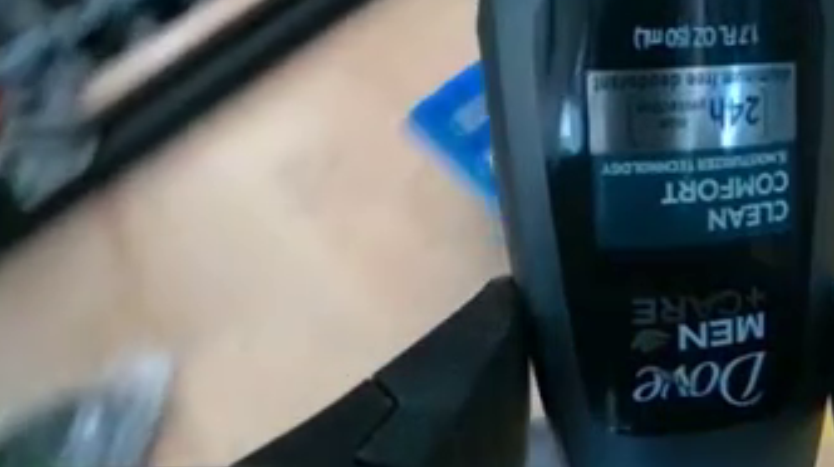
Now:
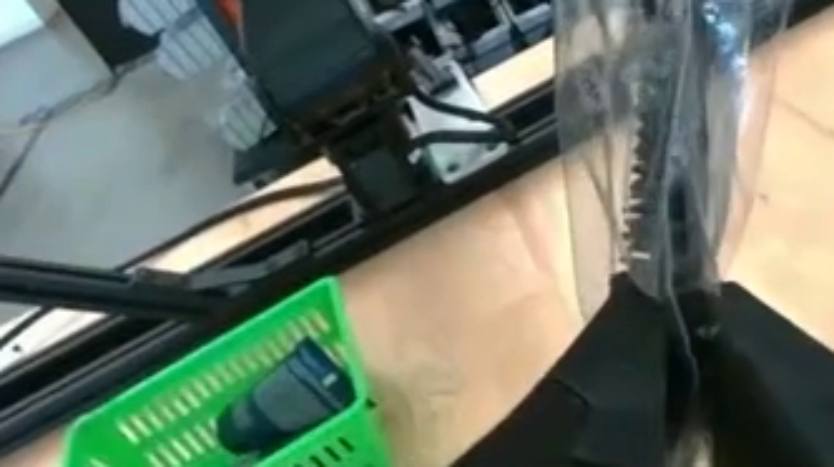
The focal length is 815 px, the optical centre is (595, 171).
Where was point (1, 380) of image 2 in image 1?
out of view
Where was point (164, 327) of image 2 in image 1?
out of view
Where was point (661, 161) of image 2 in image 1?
moved
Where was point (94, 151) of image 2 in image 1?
out of view
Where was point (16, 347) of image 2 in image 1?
out of view
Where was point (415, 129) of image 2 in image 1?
out of view
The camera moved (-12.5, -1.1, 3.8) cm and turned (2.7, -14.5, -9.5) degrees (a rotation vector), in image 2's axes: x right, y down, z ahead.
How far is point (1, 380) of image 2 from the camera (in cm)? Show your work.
Match in image 1: out of view, so can't triangulate
Depth ≈ 54.0 cm
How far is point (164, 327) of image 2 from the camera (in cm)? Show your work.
Match in image 1: out of view, so can't triangulate
Depth ≈ 53.0 cm
